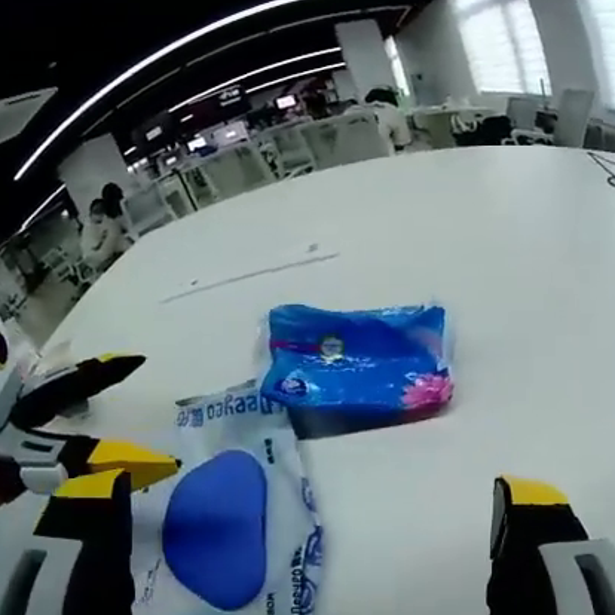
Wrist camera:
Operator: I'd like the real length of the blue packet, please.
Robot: about 13.0 centimeters
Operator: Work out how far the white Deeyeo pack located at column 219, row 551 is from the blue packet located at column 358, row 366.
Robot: about 16.0 centimeters
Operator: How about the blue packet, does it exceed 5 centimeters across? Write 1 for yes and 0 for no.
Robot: 1
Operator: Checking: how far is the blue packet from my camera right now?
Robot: about 22.4 centimeters
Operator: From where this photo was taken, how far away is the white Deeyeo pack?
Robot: about 15.5 centimeters
